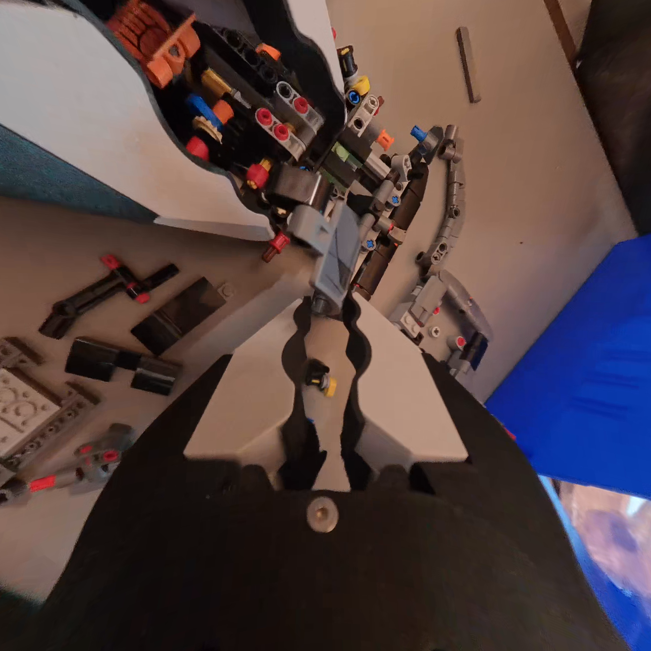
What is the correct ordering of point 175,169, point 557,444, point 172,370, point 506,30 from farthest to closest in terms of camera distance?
point 506,30, point 557,444, point 172,370, point 175,169

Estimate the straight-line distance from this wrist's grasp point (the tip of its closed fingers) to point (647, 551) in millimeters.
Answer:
275

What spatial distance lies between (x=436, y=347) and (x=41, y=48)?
205 mm

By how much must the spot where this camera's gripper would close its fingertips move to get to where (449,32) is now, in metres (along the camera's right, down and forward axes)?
(0.086, -0.190, 0.039)

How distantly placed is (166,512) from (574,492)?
0.262m

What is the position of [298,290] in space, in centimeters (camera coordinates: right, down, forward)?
(-1.6, -2.0, 15.5)

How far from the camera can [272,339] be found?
10.0 cm

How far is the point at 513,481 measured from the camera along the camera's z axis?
2.30 inches

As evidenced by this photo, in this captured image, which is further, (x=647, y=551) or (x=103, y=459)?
(x=647, y=551)

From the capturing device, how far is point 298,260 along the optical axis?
0.508ft

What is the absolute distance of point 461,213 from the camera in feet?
0.635

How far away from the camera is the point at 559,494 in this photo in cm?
20.1

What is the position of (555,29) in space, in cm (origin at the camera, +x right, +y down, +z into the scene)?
(19.8, -25.5, 23.5)

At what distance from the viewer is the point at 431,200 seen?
0.622ft

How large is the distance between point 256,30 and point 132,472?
128 millimetres

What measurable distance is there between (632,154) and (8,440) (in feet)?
1.616

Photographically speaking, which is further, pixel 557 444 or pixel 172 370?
pixel 557 444

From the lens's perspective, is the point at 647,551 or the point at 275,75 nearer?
the point at 275,75

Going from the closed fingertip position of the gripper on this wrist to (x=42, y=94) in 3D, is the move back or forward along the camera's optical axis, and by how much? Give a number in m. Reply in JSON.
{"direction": "back", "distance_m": 0.102}

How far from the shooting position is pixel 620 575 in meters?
0.191

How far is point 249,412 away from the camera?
7.3 cm

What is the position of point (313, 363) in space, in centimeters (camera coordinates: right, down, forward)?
(-0.7, 2.2, 15.5)

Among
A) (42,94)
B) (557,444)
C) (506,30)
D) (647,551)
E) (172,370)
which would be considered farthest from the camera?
(506,30)

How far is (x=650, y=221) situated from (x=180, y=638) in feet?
1.531

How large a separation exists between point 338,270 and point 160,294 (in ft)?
0.285

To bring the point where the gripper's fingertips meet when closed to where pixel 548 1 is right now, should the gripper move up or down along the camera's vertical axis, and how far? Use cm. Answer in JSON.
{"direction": "up", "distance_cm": 25.9}

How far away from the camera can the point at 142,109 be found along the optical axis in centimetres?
6.2
